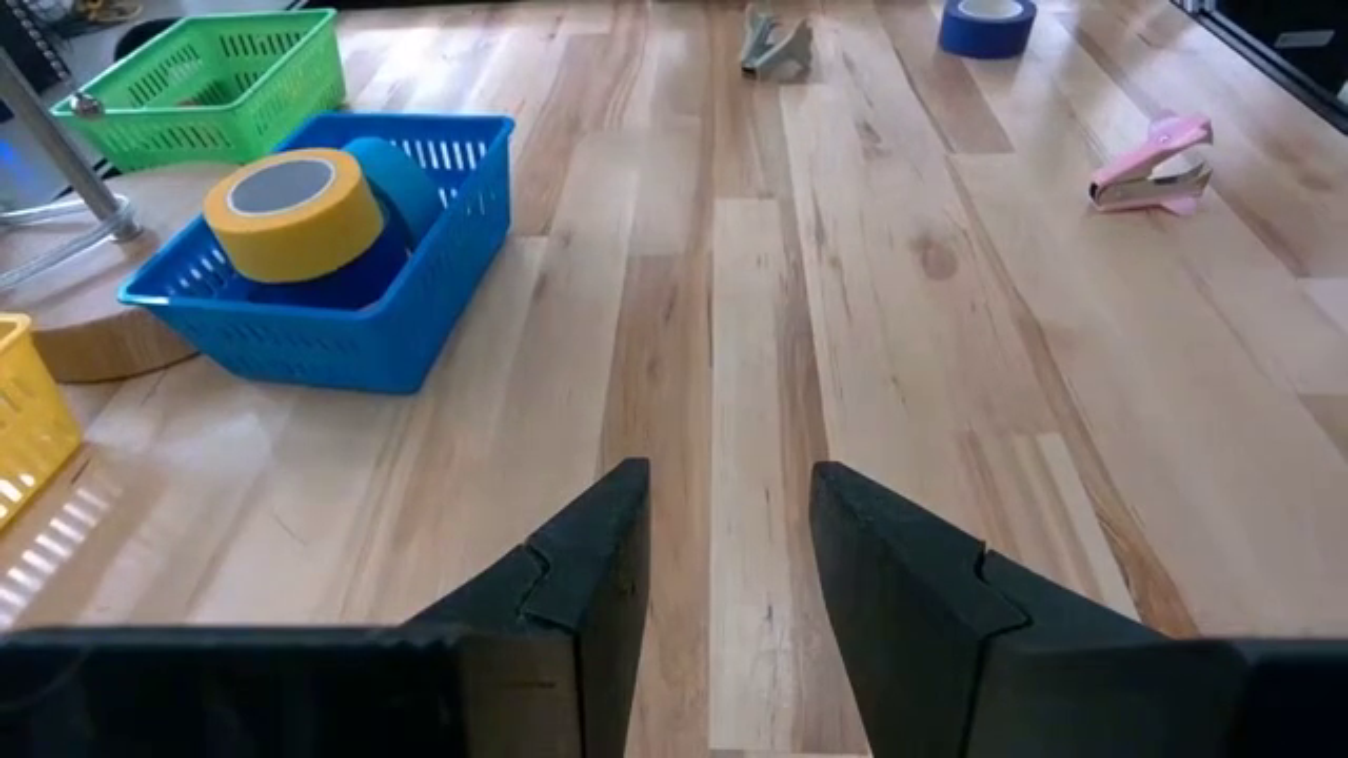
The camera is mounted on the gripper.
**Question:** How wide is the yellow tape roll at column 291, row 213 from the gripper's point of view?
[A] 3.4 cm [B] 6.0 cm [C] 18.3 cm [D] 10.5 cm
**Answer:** B

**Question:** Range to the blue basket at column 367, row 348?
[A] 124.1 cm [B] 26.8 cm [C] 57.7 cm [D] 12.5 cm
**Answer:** B

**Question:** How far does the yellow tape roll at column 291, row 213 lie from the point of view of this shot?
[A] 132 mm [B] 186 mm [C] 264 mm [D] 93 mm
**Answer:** C

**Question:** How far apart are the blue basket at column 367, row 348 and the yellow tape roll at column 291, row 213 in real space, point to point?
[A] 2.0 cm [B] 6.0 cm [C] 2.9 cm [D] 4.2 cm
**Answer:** B

